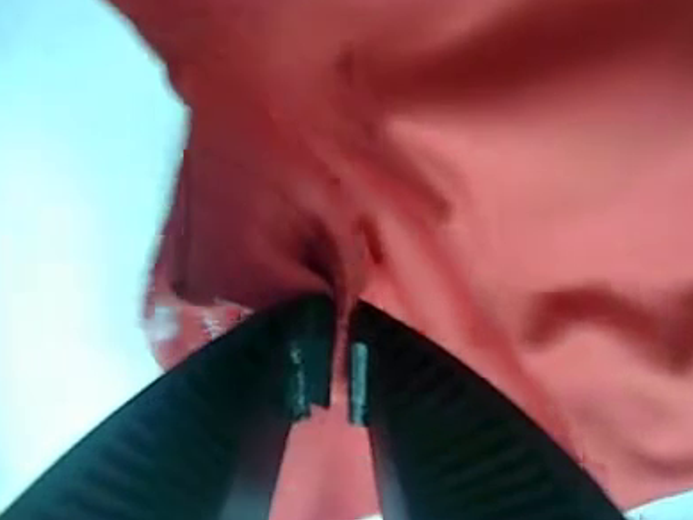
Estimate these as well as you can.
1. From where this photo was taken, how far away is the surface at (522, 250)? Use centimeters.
15.5 centimetres.
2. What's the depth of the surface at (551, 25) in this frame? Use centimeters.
12.8 centimetres.
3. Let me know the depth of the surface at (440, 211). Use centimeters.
15.1 centimetres.
